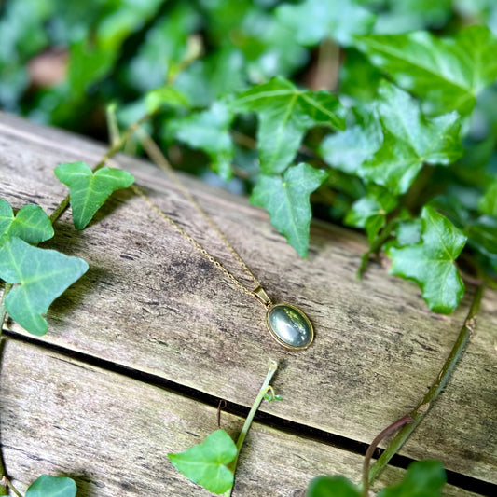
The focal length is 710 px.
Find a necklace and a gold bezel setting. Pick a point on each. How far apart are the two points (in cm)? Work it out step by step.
Necklace: at (275, 313), depth ~ 21.4 cm
Gold bezel setting: at (283, 341), depth ~ 21.3 cm
Gap in the image plane ~ 0.9 cm
Depth gap = 21.4 - 21.3 = 0.1 cm
Distance = sqrt(gap in the image plane**2 + depth gap**2) = sqrt(0.9**2 + 0.1**2) = 0.9 cm
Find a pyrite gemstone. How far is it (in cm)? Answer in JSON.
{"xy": [289, 326], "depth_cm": 21.3}
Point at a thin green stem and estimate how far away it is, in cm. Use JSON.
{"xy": [434, 388], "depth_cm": 21.2}
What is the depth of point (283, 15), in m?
0.301
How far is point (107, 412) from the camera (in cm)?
20.6
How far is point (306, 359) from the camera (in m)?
0.214
